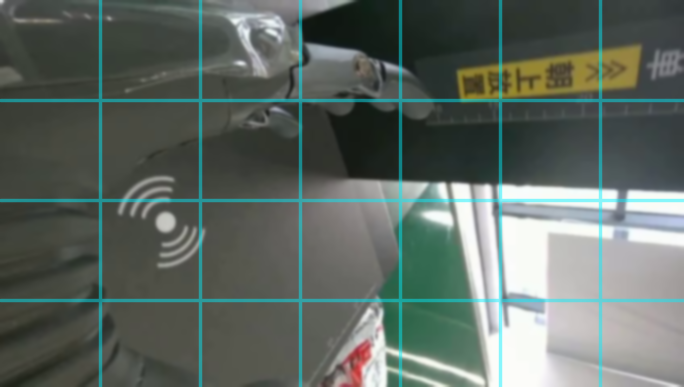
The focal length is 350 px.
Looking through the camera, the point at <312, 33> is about 24.1 cm away.
